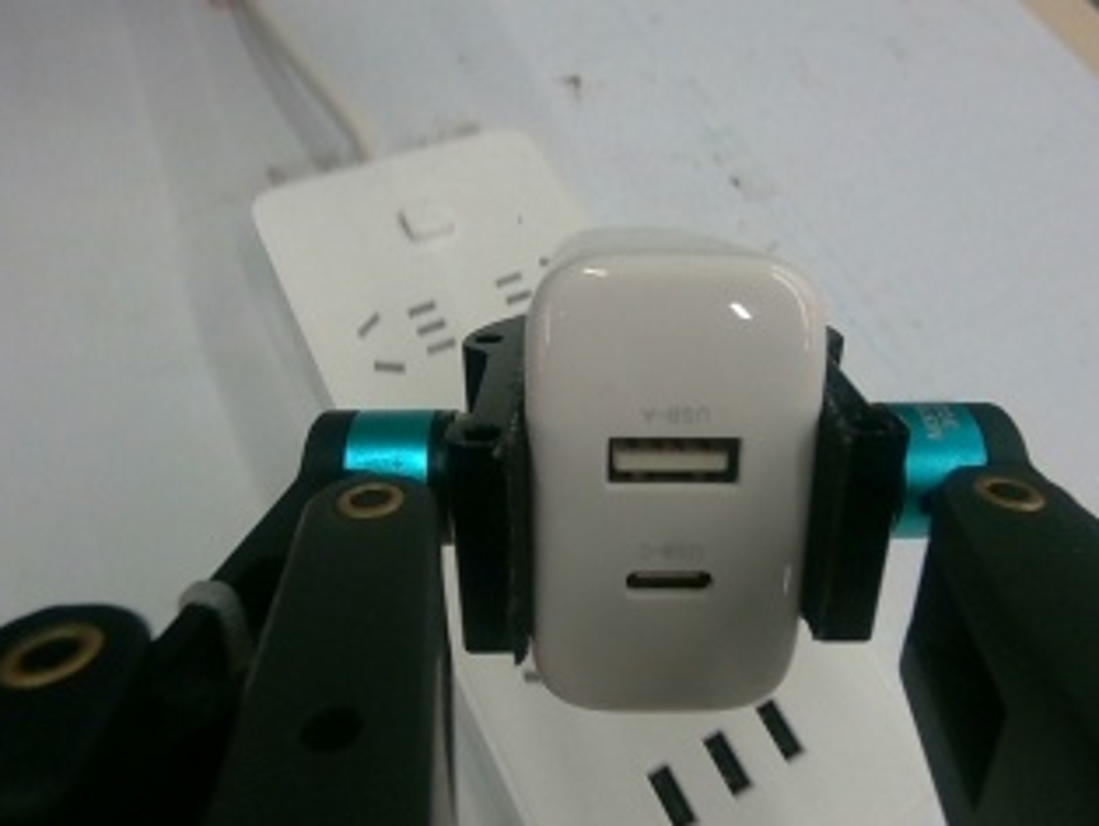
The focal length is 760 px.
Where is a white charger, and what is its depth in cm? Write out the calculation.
Pixel: (673, 358)
Edges: (533, 470), (813, 470)
Size in the image = 813 - 533 = 280 px
Physical size: about 3.4 cm
Depth = focal length * physical size / size in the image = 760 * 3.4 / 280 = 9.2 cm
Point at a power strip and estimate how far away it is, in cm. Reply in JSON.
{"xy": [411, 239], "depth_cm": 21.2}
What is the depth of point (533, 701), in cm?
16.0
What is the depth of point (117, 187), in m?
0.242
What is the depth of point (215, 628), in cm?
6.9
